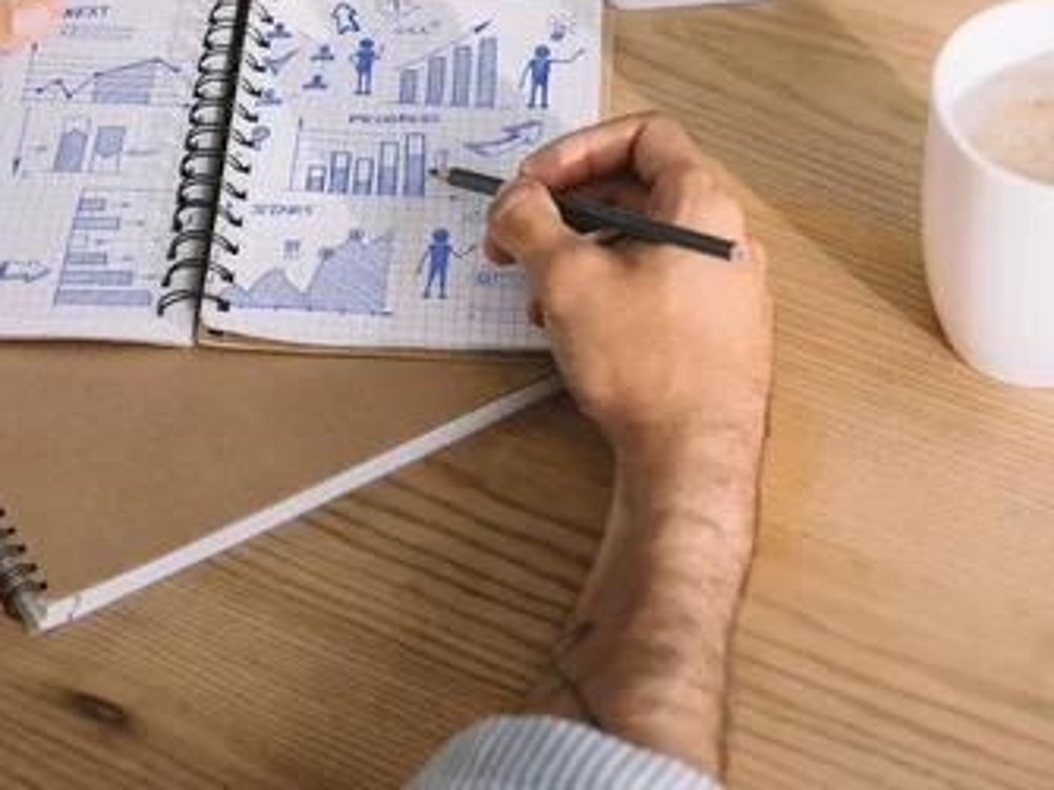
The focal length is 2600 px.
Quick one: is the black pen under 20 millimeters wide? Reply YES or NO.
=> YES.
